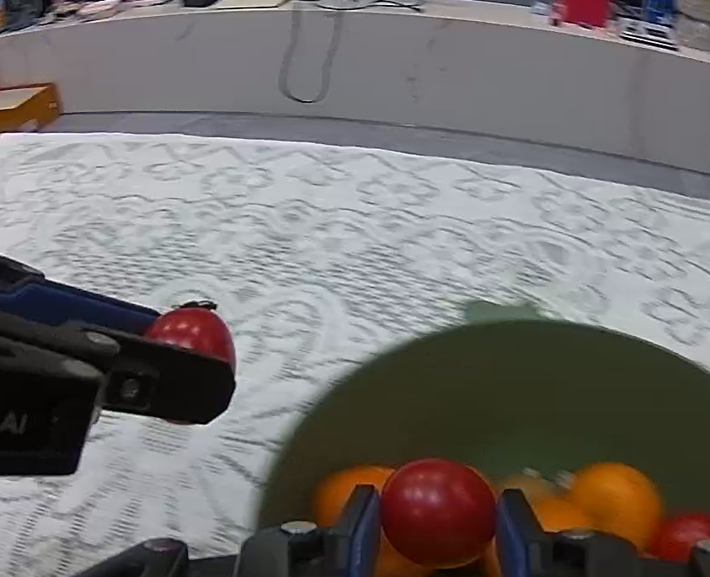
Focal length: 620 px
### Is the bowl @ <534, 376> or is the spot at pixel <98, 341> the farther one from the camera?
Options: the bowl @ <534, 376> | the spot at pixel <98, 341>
the bowl @ <534, 376>

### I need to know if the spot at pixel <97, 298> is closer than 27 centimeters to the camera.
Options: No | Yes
Yes

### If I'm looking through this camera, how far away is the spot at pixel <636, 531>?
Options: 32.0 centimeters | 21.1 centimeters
21.1 centimeters

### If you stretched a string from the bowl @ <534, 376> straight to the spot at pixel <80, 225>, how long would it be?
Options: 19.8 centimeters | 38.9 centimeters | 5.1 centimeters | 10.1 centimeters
38.9 centimeters

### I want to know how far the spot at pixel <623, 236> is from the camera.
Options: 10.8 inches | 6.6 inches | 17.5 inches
17.5 inches

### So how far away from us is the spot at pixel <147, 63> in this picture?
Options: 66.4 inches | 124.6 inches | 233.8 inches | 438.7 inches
66.4 inches

